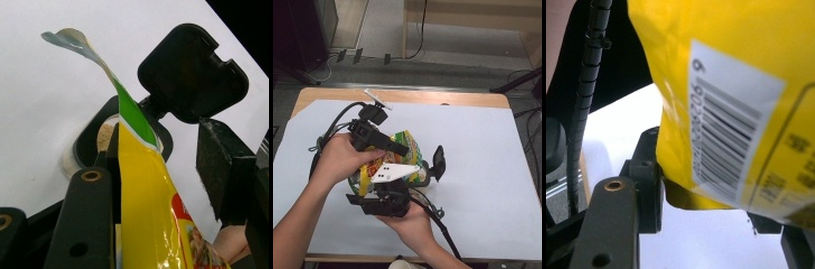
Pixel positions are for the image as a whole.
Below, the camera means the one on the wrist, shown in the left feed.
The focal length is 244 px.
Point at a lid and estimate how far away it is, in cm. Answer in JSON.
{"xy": [193, 73], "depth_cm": 18.5}
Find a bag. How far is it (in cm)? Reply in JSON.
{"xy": [148, 202], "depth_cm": 7.5}
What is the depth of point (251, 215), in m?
0.078
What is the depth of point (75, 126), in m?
0.272
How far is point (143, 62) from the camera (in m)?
0.197
